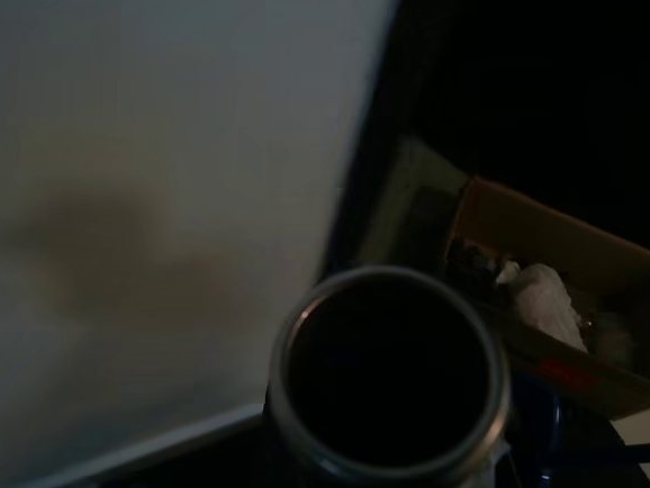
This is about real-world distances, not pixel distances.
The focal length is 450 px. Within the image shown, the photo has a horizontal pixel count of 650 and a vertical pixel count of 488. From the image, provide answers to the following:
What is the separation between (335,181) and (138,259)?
0.398ft

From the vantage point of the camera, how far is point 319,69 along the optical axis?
195mm

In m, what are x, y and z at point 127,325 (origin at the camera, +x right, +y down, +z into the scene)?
(-0.134, 0.055, 0.307)

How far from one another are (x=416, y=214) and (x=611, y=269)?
0.401 m

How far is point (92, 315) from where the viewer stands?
0.916 ft

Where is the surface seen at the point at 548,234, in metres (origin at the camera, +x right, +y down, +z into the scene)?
(0.439, -0.019, 0.866)

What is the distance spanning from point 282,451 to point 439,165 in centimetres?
106.0

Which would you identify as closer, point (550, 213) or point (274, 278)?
point (274, 278)

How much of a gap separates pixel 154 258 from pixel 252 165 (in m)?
0.083

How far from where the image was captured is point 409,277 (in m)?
0.085

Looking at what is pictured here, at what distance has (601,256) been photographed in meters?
0.854

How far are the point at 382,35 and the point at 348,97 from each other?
0.111ft

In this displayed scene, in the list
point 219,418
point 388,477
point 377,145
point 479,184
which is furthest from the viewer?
point 479,184

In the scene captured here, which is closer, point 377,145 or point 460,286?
point 377,145

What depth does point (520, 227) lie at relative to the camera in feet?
2.892

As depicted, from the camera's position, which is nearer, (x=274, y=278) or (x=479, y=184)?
(x=274, y=278)

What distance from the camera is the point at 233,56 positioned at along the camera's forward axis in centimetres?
17.2

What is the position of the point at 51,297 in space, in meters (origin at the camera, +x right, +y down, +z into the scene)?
(-0.149, 0.029, 0.246)

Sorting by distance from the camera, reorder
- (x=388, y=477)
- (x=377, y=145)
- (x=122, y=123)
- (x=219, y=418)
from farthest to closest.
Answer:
(x=219, y=418), (x=377, y=145), (x=122, y=123), (x=388, y=477)

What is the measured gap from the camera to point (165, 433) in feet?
1.946

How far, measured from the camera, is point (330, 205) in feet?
0.956

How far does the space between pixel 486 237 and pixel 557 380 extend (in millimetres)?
304

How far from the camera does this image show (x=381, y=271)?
0.282 ft
